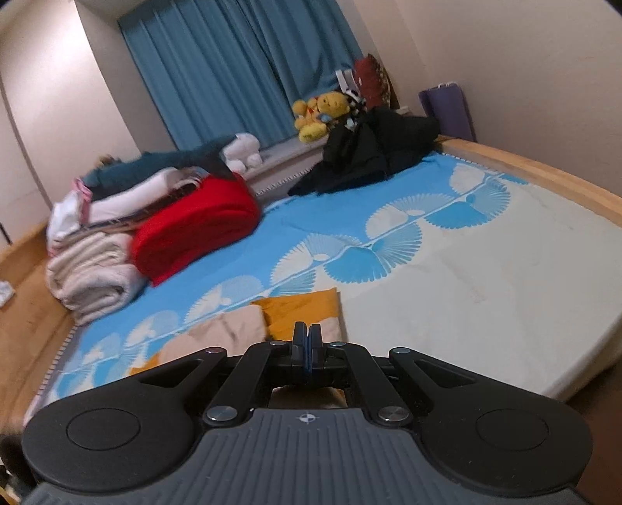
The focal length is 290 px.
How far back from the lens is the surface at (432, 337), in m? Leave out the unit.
0.43
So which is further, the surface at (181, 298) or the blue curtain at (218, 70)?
blue curtain at (218, 70)
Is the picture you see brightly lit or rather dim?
Rather dim
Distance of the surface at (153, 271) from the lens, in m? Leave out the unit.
1.13
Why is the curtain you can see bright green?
The curtain isn't green; it is blue.
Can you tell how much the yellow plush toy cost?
No, I can't tell its price.
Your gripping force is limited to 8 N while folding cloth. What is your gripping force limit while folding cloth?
My gripping force limit is 8 N.
